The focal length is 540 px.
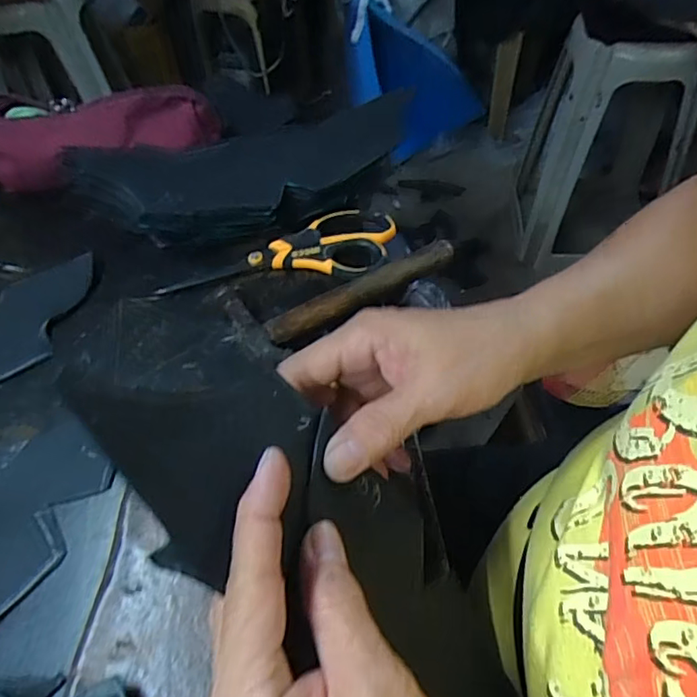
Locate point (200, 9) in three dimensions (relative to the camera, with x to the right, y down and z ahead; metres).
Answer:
(-0.490, -1.122, 1.797)

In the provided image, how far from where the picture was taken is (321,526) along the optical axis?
0.687ft

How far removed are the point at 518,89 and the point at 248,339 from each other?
1.525 m

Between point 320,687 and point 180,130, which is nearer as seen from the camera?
point 320,687

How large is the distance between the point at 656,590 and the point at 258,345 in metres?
0.271

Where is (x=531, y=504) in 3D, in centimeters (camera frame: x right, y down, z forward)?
(12.7, 10.7, 37.1)

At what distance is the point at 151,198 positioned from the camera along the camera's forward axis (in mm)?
456

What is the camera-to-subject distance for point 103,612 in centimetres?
28.4

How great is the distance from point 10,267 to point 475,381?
0.435m

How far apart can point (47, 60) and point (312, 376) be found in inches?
73.48

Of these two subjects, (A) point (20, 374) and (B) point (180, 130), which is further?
(B) point (180, 130)

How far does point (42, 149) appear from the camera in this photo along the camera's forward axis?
50.7cm

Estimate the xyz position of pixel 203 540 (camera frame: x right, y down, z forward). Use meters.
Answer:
(-0.049, 0.065, 0.184)

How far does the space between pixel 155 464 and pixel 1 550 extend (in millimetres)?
226

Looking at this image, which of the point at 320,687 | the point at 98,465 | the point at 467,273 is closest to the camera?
the point at 320,687

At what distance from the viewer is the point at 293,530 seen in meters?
0.208

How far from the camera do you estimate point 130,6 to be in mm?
2139

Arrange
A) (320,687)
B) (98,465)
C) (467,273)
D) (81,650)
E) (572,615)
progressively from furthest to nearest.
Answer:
1. (467,273)
2. (98,465)
3. (81,650)
4. (572,615)
5. (320,687)

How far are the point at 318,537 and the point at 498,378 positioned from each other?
104mm

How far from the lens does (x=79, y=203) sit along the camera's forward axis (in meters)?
0.518

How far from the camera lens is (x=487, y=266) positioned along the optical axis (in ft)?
4.738

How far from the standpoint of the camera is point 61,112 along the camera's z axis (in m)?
0.517

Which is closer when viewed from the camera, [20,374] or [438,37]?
[20,374]
